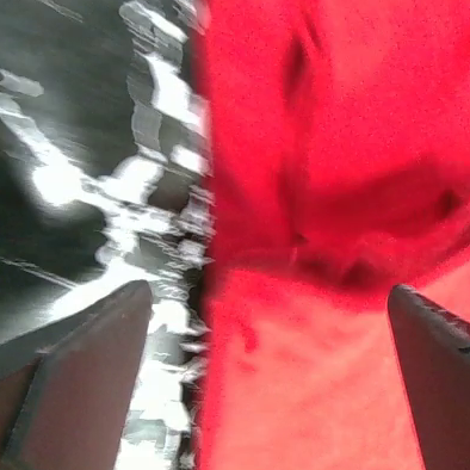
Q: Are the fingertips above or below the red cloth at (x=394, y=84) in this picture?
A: Below.
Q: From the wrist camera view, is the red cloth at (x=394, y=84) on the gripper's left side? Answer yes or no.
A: No
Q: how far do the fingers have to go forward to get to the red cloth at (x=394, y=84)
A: Approx. 10.0 cm.
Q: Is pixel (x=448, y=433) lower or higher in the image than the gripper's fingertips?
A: Lower.
